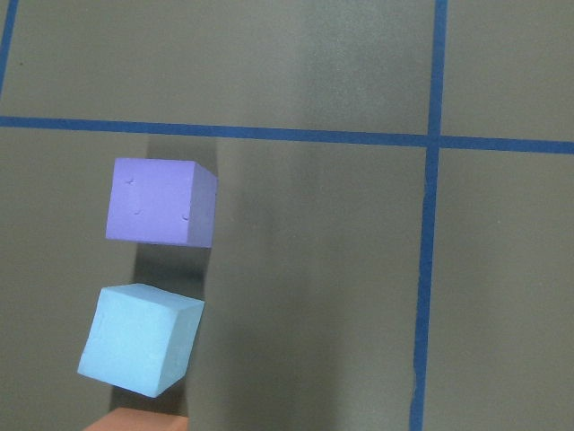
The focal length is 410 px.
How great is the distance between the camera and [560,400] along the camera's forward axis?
1.012 ft

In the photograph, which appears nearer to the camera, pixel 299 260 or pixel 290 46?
pixel 299 260

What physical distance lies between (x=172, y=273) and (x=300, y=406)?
15.0 cm

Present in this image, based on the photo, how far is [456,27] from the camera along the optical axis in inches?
13.74

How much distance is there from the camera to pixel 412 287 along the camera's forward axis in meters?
0.329

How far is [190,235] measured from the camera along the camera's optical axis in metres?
0.297

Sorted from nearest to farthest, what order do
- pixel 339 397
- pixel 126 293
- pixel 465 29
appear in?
pixel 126 293 < pixel 339 397 < pixel 465 29

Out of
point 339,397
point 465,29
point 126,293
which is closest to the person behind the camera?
point 126,293

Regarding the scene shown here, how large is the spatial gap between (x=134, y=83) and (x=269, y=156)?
14.2 centimetres

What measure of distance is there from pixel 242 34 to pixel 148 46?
0.087 m

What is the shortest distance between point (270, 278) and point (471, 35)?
264 mm

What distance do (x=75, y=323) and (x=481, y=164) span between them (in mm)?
363

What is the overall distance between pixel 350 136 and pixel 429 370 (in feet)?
0.646

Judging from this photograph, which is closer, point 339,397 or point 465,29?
point 339,397

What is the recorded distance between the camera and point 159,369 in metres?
0.281

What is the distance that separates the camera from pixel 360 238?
337 mm

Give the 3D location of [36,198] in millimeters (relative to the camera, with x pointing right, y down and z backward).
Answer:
(-225, -14, -370)

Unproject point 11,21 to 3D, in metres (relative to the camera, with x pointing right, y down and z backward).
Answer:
(-0.266, -0.186, -0.396)

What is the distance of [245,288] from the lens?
1.123 ft

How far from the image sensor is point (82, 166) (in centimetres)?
36.9

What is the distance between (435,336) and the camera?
1.059 ft

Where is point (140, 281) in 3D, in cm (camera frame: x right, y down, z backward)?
(-12.5, 5.7, -35.2)
